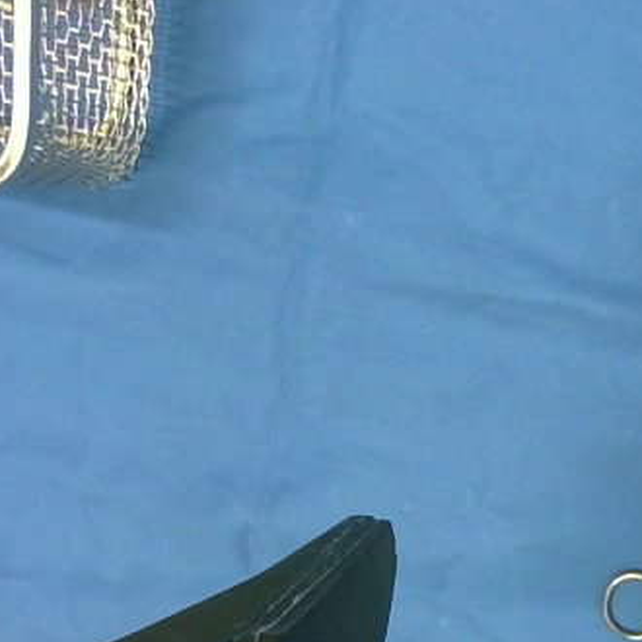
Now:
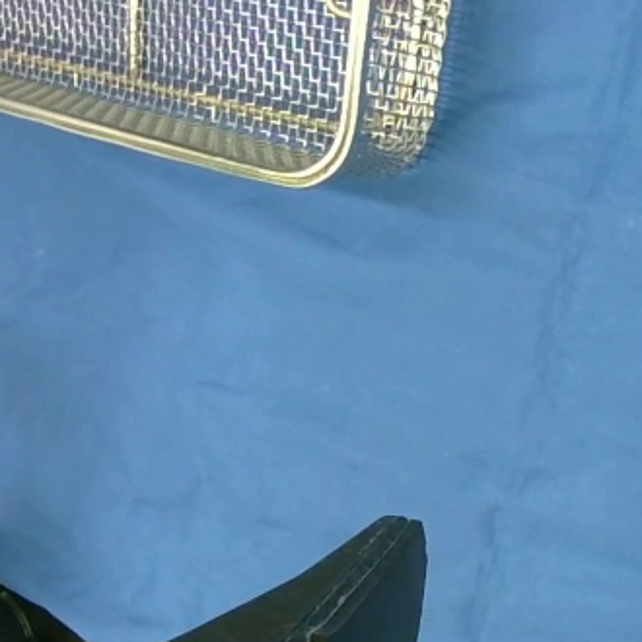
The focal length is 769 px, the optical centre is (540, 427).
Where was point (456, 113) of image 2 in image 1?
[170, 123]
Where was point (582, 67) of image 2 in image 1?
[291, 69]
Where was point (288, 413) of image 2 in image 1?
[19, 448]
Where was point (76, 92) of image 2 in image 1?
out of view
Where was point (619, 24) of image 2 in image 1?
[323, 27]
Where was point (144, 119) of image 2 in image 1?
out of view
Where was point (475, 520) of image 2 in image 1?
[228, 545]
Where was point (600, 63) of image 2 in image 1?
[308, 65]
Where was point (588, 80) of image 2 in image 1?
[298, 83]
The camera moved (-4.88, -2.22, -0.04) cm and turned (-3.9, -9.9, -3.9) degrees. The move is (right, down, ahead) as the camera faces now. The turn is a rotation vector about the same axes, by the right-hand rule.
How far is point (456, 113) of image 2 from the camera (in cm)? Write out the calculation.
In image 1: (170, 123)
Lens distortion: small
Corrected for the turn = (170, 123) rotated by (3.9, 9.9, 3.9) degrees = (336, 63)
Shift in x = 336 - 456 = -120 px
Pixels from centre = 336 - 540 = -204 px
Depth = (focal length * move right - pixels from centre * move ahead) / shift = (769 * (-4.88) - (-204) * (-0.04)) / (-120) = (-3752.72 - 8.16) / (-120) = -3760.88 / (-120) = 31.3 cm
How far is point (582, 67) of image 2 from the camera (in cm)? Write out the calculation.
In image 1: (291, 69)
Lens distortion: small
Corrected for the turn = (291, 69) rotated by (3.9, 9.9, 3.9) degrees = (451, 6)
Shift in x = 451 - 582 = -131 px
Pixels from centre = 451 - 540 = -89 px
Depth = (focal length * move right - pixels from centre * move ahead) / shift = (769 * (-4.88) - (-89) * (-0.04)) / (-131) = (-3752.72 - 3.56) / (-131) = -3756.28 / (-131) = 28.7 cm
